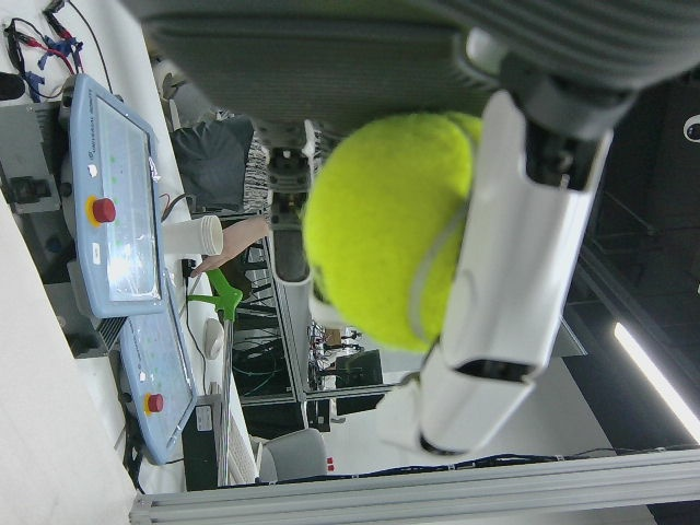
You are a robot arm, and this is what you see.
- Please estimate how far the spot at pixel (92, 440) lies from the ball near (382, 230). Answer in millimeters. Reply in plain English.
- Around 596 mm.
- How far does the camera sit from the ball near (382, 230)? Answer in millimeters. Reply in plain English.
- I'd estimate 100 mm.
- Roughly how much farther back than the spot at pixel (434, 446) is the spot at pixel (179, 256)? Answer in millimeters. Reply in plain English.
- Roughly 1014 mm.
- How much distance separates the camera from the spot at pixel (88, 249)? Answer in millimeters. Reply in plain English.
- Roughly 574 mm.
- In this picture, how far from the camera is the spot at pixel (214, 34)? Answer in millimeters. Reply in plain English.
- I'd say 78 mm.
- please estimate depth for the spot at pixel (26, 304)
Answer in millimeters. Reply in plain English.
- I'd estimate 484 mm.
